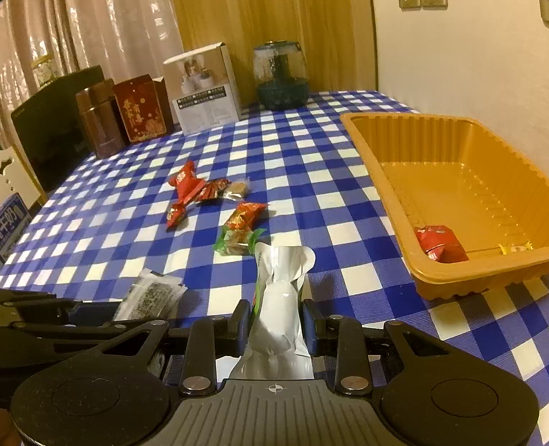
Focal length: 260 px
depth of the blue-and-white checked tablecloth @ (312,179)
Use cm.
33 cm
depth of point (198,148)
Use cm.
48 cm
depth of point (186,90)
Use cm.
51 cm
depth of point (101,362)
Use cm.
5 cm
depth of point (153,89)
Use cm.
52 cm
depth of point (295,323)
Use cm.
13 cm
